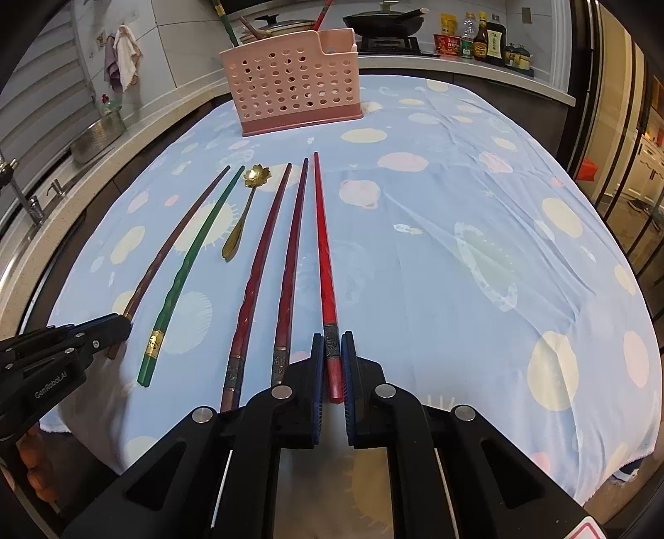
Distance of the bright red chopstick located at (324, 245) from the lens? In cm, please. Roughly is fine.

17 centimeters

what is distance of the pink perforated utensil basket located at (294, 95) to the camera
In cm, please. Roughly is fine.

29 centimeters

Tell me whether the surface at (461, 94) is closer to the camera than the surface at (249, 67). (yes/no)

no

Can you tell me which is farther away, the surface at (264, 212) or the surface at (240, 369)?

the surface at (264, 212)

